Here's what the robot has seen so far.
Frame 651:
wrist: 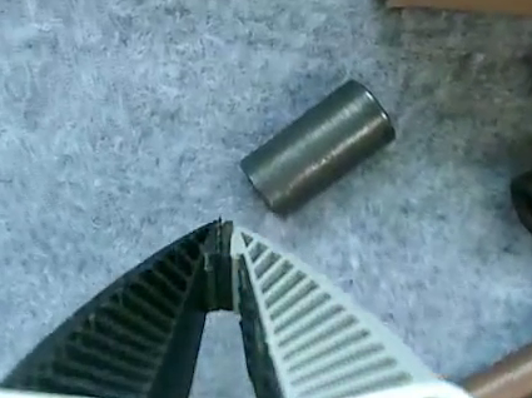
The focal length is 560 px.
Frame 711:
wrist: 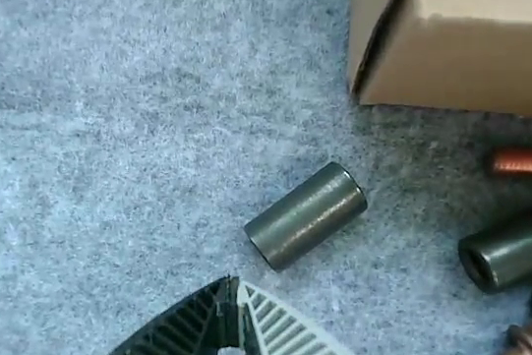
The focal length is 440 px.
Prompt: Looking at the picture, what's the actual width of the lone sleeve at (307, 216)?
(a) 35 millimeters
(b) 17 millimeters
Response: b

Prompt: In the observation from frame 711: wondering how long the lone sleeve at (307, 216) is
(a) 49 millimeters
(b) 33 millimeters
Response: b

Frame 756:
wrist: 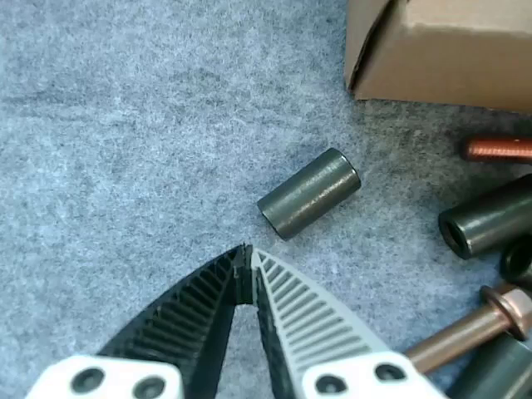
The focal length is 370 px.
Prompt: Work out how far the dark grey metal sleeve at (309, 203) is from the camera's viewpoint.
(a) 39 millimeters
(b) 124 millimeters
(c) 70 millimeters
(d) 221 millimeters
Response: b

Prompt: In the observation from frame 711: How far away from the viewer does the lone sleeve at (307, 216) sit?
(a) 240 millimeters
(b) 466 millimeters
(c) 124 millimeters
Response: c

